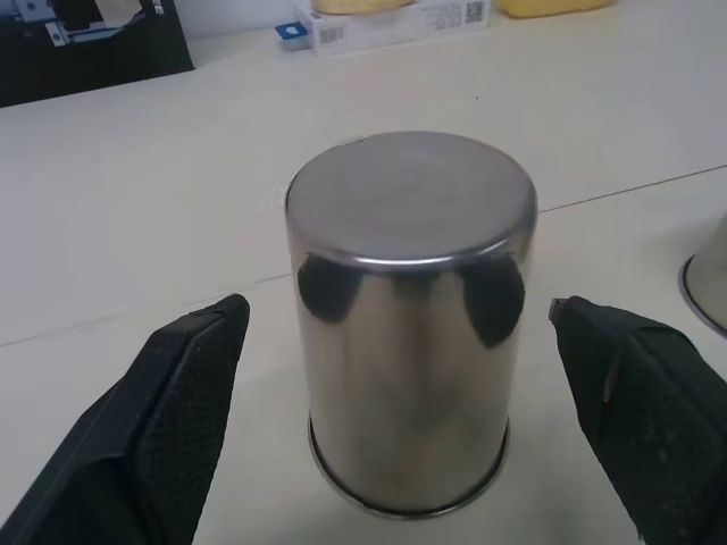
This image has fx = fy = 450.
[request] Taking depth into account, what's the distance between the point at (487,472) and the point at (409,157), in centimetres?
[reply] 8.1 centimetres
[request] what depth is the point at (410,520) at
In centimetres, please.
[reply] 11.1 centimetres
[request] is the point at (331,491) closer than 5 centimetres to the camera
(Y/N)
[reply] N
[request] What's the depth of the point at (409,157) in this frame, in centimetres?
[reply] 9.5 centimetres
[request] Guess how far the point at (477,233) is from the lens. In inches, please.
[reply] 2.9 inches
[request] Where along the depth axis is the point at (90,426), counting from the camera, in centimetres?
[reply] 5.9 centimetres
